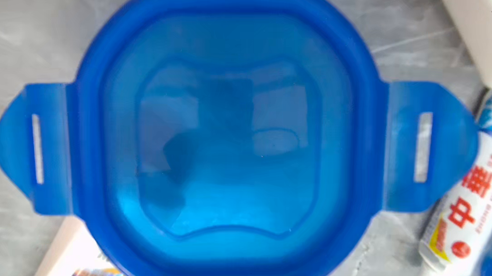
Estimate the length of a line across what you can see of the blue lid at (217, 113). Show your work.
Actual size ≈ 8.5 cm
Opposite edges: (124, 6), (343, 258)
Size in pixels = √((343 - 124)² + (258 - 6)²) = 334 px
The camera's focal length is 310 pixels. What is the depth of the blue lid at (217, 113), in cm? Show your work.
Distance = focal length · actual size / size in pixels = 310 · 8.5 / 334 = 7.9 cm
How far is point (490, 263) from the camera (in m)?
0.14
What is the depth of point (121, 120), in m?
0.08
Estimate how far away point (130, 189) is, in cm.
8.2
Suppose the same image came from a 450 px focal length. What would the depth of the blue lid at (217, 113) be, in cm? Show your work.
Distance = focal length · actual size / size in pixels = 450 · 8.5 / 334 = 11.5 cm
